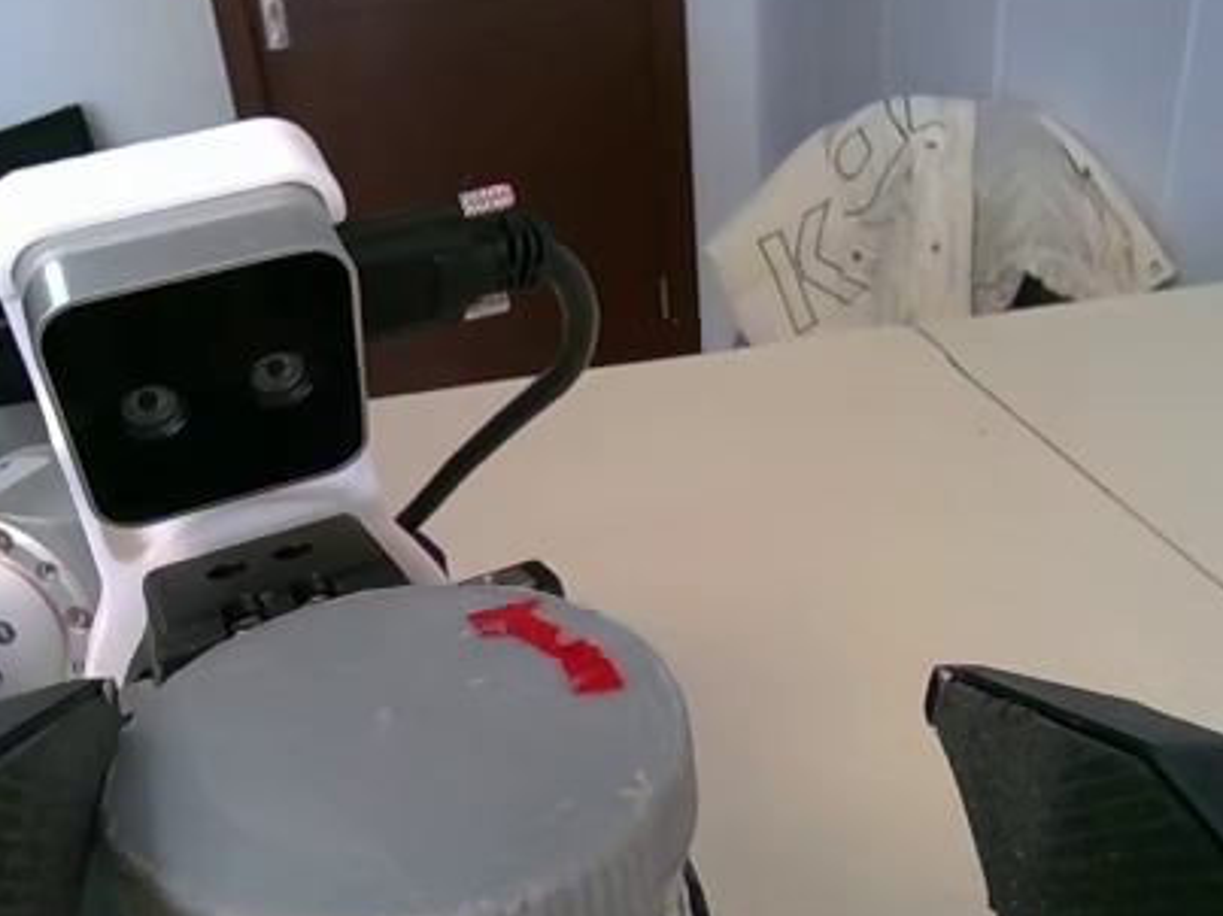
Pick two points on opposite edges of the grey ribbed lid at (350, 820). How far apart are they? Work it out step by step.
Actual size ≈ 4.4 cm
Opposite edges: (123, 875), (690, 740)
Size in pixels = √((690 − 123)² + (875 − 740)²) = 583 px
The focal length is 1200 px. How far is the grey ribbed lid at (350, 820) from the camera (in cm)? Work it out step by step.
Distance from the camera = focal length × actual size ÷ size in pixels = 1200 × 4.4 ÷ 583 = 9.1 cm
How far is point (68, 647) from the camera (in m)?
0.251
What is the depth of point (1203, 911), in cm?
6.8
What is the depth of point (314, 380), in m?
0.164
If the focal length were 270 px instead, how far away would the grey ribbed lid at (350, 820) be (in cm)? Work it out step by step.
Distance from the camera = focal length × actual size ÷ size in pixels = 270 × 4.4 ÷ 583 = 2.0 cm
